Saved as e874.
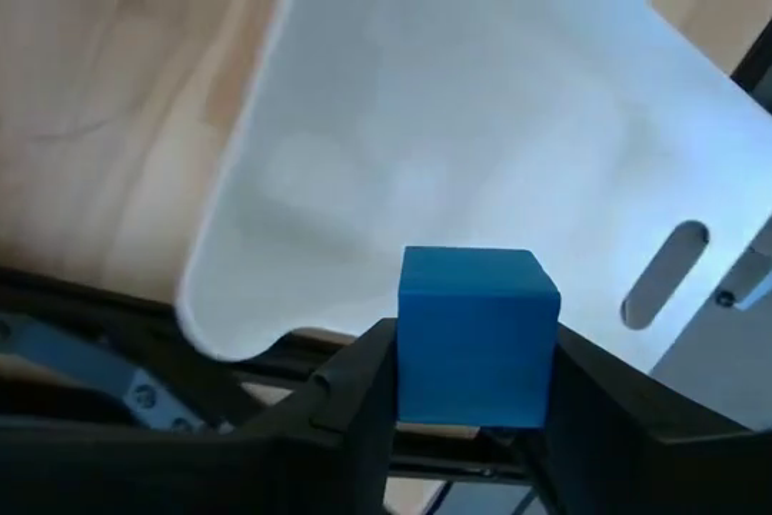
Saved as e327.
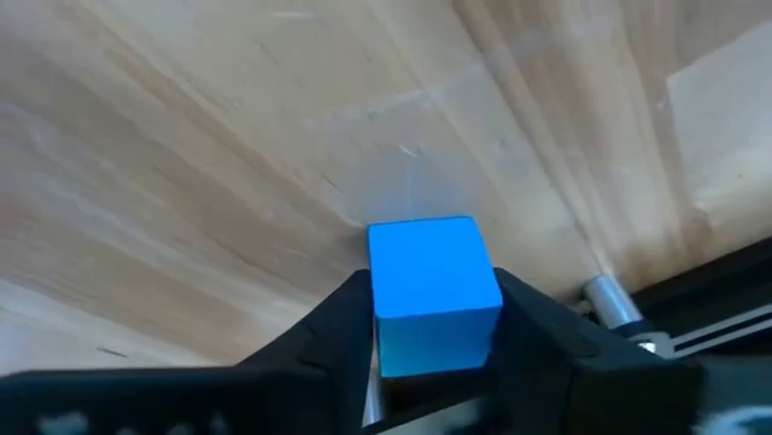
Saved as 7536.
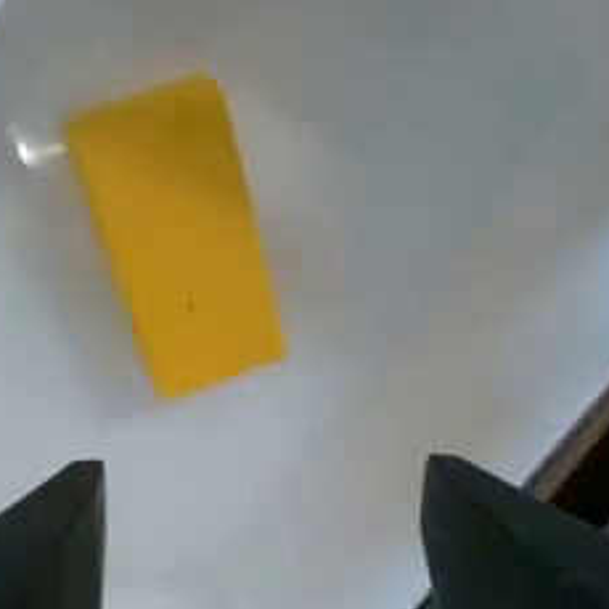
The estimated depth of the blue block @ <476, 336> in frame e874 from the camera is 0.089 m.
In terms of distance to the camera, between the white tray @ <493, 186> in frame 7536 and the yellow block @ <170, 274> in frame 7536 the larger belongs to the white tray.
